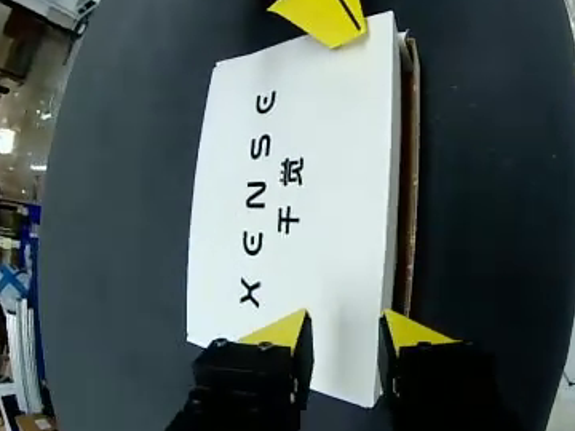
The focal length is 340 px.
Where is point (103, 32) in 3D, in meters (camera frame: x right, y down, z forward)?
(-0.321, -0.287, 0.439)

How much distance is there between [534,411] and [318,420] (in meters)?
0.145

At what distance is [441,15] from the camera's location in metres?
0.184

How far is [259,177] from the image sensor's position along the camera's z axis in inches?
7.34

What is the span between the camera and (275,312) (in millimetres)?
175

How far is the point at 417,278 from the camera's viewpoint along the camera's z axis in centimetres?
18.4

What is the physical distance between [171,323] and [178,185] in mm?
122

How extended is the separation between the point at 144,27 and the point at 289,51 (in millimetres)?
299

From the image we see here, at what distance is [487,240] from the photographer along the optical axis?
0.543 ft

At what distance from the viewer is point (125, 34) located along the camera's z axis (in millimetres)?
389

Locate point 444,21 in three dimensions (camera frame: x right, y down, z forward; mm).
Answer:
(102, -132, 183)

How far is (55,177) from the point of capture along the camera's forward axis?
45.4cm

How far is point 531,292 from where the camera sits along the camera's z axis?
15.0cm

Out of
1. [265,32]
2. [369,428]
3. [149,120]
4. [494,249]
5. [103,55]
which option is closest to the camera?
[494,249]

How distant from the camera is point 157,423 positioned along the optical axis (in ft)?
0.969

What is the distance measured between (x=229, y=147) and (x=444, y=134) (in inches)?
5.19

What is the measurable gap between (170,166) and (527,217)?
0.932 feet

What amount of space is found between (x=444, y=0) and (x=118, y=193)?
35.6 cm

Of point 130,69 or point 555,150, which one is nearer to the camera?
point 555,150

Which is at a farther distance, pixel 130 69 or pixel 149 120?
pixel 130 69

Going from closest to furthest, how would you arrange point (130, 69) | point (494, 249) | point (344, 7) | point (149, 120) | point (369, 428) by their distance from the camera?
point (344, 7)
point (494, 249)
point (369, 428)
point (149, 120)
point (130, 69)

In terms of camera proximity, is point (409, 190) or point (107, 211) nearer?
point (409, 190)

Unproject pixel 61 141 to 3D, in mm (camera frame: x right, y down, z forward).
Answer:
(-378, -110, 456)
